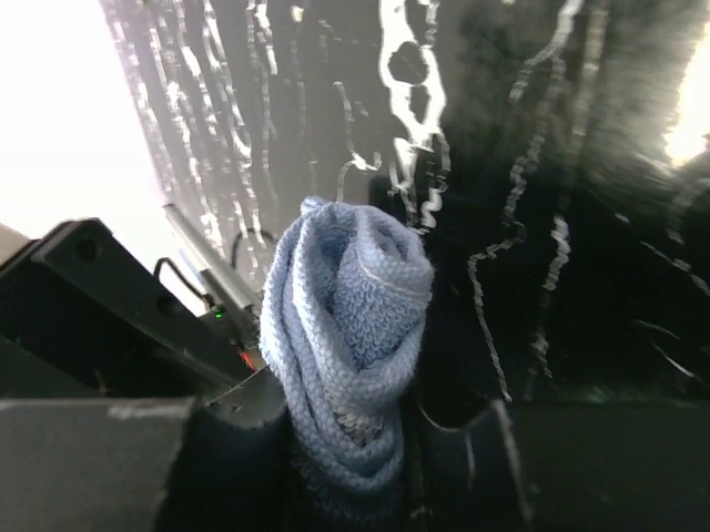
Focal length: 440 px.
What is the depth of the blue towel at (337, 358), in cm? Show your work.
True size ≈ 6.8 cm
Edge pixels: (315, 510), (360, 206)
Size in pixels = √((360 − 315)² + (510 − 206)²) = 307 px
Distance from the camera = focal length × true size ÷ size in pixels = 440 × 6.8 ÷ 307 = 9.7 cm
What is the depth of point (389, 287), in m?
0.090
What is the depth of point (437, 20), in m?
0.104
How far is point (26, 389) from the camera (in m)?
0.129
